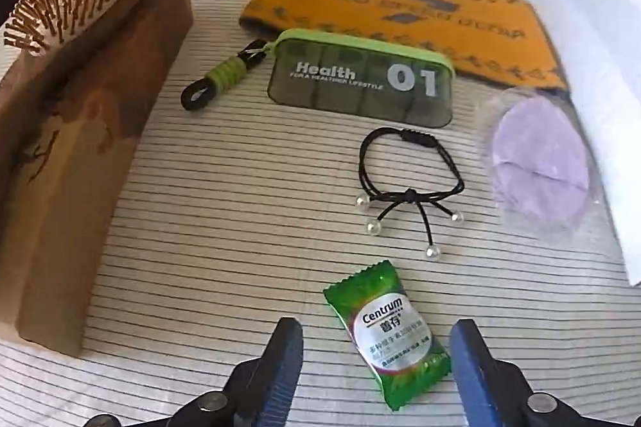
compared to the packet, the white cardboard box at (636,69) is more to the right in this shot.
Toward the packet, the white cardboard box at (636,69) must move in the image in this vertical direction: down.
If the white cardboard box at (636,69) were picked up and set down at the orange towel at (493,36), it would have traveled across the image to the left.
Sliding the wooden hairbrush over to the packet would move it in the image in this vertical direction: down.
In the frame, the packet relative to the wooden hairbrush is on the right.
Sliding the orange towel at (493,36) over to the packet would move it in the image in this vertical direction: down.
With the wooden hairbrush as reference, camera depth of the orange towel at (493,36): farther.
